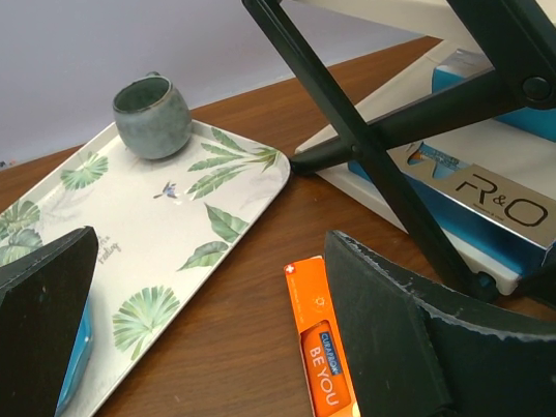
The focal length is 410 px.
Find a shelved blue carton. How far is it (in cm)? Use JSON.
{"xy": [495, 213], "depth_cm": 30.3}
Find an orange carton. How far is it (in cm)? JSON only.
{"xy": [324, 363], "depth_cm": 29.8}
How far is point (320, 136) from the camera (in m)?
0.464
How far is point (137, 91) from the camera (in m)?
0.530
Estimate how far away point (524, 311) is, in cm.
31.2
